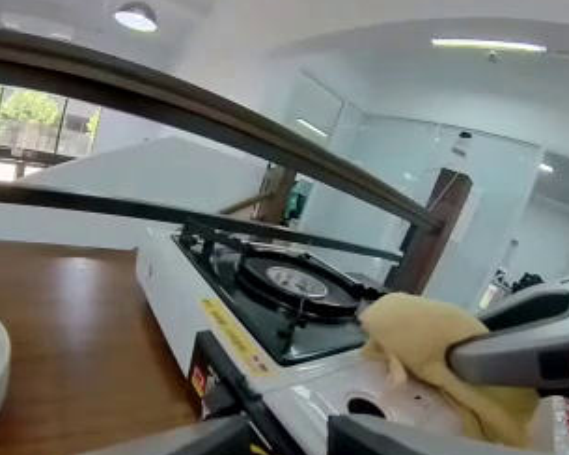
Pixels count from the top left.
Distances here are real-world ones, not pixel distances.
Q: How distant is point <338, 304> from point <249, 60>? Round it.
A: 4.0 metres
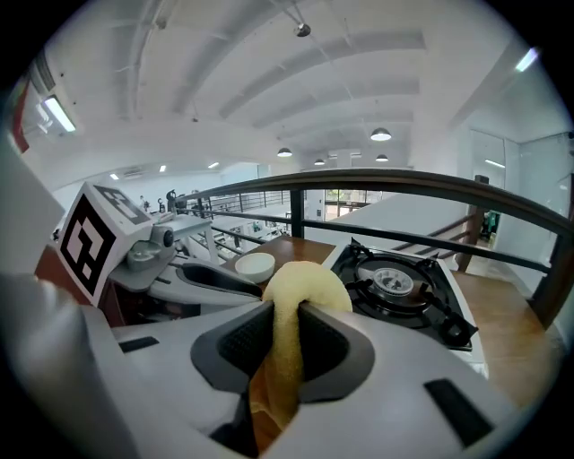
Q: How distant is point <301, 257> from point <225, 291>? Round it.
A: 0.3 metres
